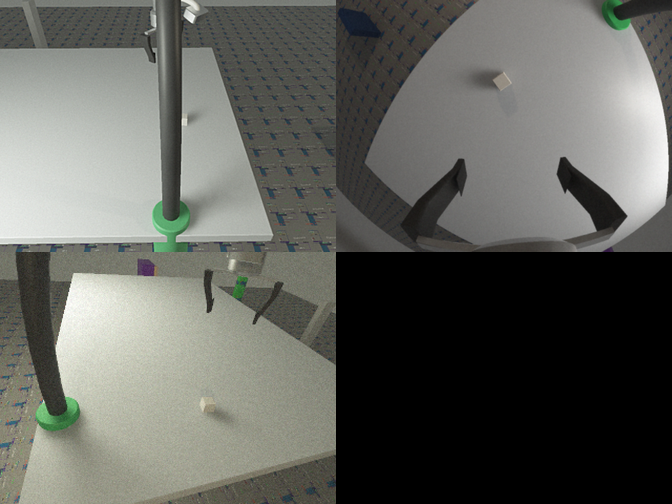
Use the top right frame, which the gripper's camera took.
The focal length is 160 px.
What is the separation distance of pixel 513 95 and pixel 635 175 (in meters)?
0.594

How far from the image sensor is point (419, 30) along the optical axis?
1.027 meters

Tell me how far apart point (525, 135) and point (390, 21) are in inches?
64.68

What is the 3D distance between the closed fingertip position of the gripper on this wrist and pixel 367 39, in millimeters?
1951

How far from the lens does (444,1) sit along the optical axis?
37.05 inches

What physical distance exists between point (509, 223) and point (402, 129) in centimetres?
51.3

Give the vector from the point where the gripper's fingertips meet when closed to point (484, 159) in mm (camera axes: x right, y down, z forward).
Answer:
(-64, 49, 266)

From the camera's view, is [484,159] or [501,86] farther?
[484,159]

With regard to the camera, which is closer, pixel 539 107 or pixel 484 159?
pixel 539 107

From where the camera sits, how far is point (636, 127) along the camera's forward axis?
1.233ft

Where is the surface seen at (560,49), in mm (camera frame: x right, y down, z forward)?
(130, -177, 310)

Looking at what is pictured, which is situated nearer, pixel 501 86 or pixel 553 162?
pixel 501 86

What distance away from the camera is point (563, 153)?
1.343ft

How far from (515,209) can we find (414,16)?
159.2 cm

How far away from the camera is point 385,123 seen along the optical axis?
38.4 centimetres

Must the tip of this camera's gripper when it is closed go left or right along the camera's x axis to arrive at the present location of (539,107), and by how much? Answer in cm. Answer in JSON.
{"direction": "right", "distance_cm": 7.5}

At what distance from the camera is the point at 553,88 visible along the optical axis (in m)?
0.345

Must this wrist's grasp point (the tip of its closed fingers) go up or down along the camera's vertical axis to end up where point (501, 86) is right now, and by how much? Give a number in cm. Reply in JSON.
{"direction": "up", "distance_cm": 12.5}

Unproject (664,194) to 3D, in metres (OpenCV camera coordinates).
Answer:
(1.020, 0.438, 0.537)

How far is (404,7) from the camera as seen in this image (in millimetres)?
927

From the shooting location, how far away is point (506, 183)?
1.477ft

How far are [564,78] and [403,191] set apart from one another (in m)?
0.676

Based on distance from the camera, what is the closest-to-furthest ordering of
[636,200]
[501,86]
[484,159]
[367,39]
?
[501,86]
[484,159]
[636,200]
[367,39]

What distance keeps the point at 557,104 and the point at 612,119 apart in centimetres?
18.2

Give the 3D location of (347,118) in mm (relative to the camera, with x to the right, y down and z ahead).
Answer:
(-2120, -102, 1334)

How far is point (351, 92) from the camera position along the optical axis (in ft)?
3.965

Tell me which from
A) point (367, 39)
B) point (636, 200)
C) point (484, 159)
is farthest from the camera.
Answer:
point (367, 39)
